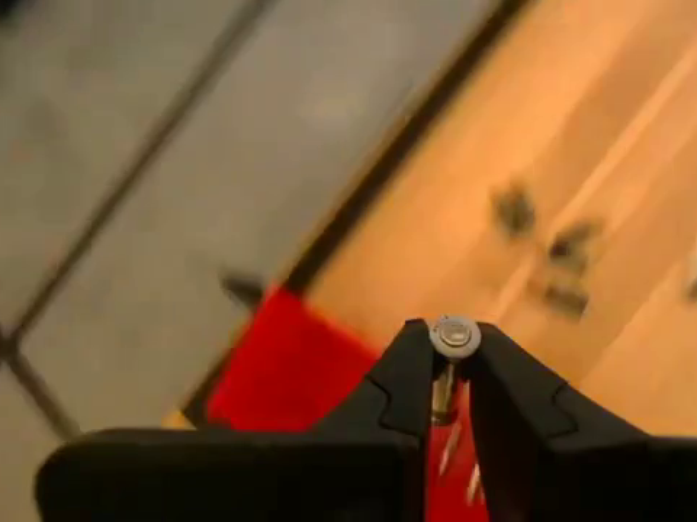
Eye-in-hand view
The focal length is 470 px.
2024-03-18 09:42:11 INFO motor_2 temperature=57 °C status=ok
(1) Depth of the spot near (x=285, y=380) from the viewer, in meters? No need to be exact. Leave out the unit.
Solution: 0.4
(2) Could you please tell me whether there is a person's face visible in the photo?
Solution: No, there is no face visible in the photo.
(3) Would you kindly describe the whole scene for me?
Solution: A gripper reaches in from the bottom of the view, with a small round-topped metallic object between its fingers. Below it are a flat red area and a wooden surface with a few small dark objects on it, and a grey tiled floor lies to the left. The background is rather blurry.
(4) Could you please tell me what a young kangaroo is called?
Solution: A young kangaroo is called a joey.
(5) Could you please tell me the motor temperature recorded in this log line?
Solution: 57 °C
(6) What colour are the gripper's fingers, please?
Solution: The gripper's fingers are black.
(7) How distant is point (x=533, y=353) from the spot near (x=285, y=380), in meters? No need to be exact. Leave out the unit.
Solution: 0.2
